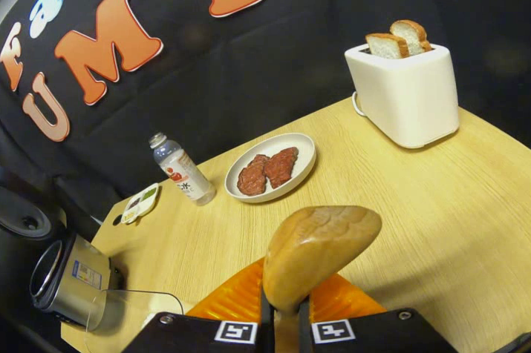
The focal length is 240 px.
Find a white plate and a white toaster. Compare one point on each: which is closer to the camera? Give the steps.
White plate: at (268, 147), depth ≈ 55.9 cm
White toaster: at (407, 91), depth ≈ 28.4 cm
Compare the depths: 28.4 < 55.9
Answer: white toaster
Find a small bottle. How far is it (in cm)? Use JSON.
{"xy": [172, 158], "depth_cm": 45.2}
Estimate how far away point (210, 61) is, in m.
0.590
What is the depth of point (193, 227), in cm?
45.4
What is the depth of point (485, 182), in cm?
22.9
